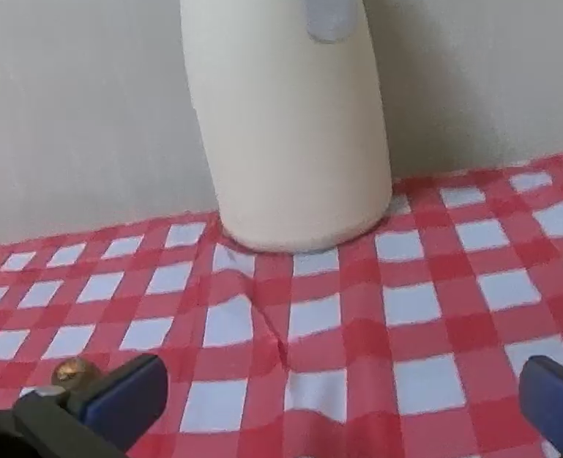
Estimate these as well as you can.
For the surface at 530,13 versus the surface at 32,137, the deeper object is the surface at 32,137.
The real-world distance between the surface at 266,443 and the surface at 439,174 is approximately 284 mm.
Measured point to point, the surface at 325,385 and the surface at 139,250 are 223 mm apart.
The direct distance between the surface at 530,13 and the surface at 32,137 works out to 473 mm.
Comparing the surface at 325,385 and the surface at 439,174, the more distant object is the surface at 439,174.
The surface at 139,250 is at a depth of 419 mm.
